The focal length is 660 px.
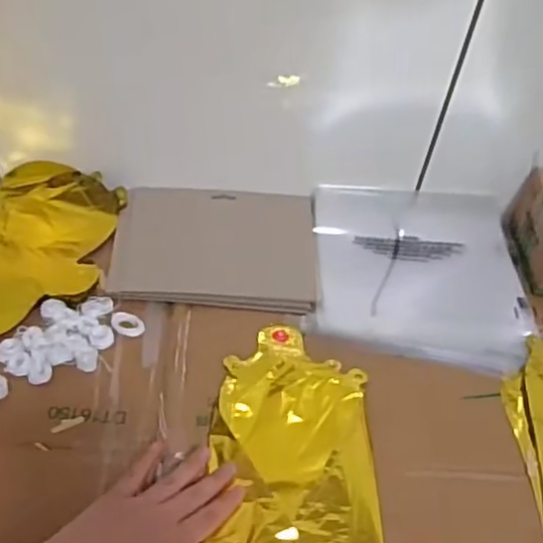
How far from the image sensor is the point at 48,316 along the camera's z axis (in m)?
0.598

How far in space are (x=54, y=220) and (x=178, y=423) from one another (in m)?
0.289

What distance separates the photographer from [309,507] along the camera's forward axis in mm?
489

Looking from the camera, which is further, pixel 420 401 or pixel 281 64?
pixel 281 64

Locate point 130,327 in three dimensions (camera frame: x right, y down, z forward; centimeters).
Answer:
(-13.1, 5.3, 60.5)

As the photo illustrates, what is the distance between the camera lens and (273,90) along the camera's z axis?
72.9 cm

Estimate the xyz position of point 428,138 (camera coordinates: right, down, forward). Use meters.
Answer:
(0.162, -0.133, 0.741)

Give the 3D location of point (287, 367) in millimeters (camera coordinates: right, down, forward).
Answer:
(14, 89, 590)

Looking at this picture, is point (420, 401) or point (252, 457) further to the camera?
point (420, 401)

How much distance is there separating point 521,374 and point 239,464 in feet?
0.942

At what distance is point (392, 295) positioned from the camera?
0.880 metres

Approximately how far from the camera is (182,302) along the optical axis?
64.4 centimetres

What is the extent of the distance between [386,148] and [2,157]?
16.23 inches

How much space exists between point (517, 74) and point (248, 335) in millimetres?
374

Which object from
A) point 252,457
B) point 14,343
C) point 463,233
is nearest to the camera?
point 252,457

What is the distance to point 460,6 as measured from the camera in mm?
657

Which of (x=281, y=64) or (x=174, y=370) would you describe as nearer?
(x=174, y=370)

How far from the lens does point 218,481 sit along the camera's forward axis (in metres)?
0.485

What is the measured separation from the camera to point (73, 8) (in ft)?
2.133

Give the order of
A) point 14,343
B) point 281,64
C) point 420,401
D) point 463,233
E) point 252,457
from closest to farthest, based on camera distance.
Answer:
point 252,457
point 14,343
point 420,401
point 281,64
point 463,233

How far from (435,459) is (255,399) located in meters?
0.202

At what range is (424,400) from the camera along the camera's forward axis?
638 mm

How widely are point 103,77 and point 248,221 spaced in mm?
201
